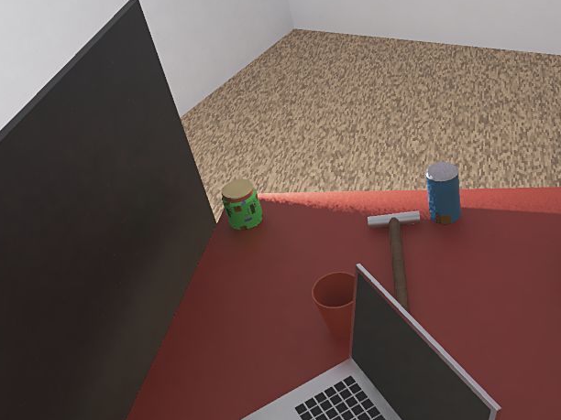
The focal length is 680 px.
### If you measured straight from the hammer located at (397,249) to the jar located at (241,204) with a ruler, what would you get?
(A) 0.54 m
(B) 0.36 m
B

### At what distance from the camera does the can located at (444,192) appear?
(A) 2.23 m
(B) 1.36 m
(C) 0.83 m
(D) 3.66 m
B

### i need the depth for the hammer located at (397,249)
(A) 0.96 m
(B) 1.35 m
B

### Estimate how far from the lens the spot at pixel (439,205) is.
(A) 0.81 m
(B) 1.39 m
B

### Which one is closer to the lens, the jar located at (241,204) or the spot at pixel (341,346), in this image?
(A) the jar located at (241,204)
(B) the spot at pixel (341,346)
B

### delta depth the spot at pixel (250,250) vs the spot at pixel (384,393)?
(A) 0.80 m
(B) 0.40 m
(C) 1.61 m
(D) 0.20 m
B

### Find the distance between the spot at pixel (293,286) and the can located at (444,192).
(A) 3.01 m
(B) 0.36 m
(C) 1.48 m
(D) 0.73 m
B

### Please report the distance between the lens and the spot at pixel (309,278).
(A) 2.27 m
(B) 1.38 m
B

